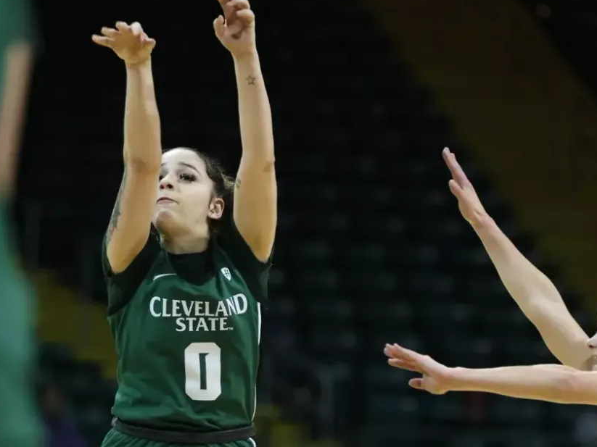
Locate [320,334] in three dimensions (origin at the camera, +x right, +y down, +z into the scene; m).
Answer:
(0.20, 1.01, 22.21)

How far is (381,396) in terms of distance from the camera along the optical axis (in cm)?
2137

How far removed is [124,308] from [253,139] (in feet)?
2.11

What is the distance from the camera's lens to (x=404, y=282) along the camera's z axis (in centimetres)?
2416

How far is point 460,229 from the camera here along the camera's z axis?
25479mm

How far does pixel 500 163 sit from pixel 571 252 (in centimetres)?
160

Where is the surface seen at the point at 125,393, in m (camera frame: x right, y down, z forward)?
(-0.50, 0.49, 7.02)

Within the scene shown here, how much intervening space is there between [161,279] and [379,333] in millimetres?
15582

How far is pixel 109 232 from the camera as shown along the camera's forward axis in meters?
7.10

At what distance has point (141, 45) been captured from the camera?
6418 millimetres

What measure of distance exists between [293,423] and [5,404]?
55.5 ft

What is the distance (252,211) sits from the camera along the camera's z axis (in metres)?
7.15

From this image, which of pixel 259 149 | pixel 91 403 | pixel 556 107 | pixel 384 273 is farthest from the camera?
pixel 556 107

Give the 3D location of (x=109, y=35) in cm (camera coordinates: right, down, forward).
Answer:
(-50, -49, 641)

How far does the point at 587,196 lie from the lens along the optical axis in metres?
28.4

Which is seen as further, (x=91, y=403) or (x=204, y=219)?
(x=91, y=403)

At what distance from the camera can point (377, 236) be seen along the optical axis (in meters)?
25.0

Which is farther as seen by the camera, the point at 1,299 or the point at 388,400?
the point at 388,400

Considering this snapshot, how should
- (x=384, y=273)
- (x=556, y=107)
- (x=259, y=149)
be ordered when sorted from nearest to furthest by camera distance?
(x=259, y=149) < (x=384, y=273) < (x=556, y=107)

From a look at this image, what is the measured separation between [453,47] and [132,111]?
24.2 m

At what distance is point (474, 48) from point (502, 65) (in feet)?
1.65

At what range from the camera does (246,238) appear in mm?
7256
